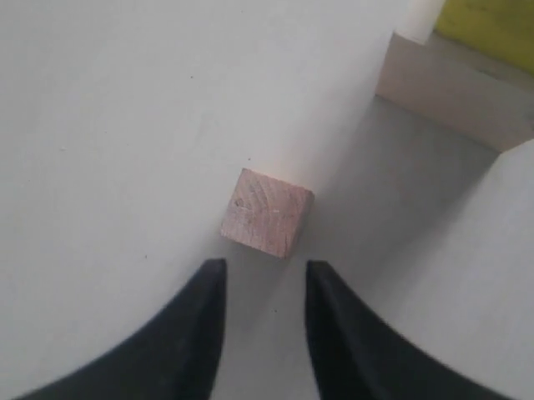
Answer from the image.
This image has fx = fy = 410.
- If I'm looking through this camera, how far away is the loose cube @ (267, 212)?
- 21.1 cm
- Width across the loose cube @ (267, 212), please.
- 4.0 cm
